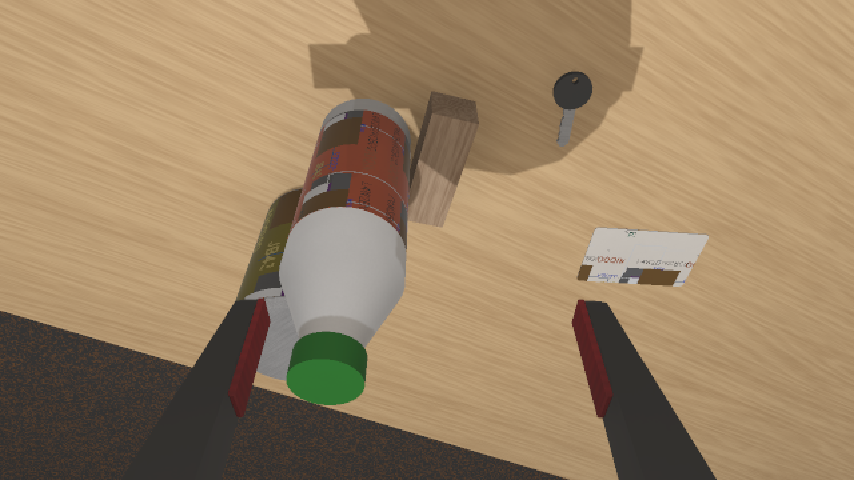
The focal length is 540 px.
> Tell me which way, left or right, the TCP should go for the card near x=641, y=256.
Right.
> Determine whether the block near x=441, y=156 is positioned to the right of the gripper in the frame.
Yep.
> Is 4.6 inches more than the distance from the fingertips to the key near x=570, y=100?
Nope.
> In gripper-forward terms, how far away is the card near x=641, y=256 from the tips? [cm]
20.5 centimeters.
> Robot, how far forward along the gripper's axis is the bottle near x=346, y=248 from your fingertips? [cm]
7.1 centimeters.
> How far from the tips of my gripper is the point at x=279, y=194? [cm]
25.3 centimeters.
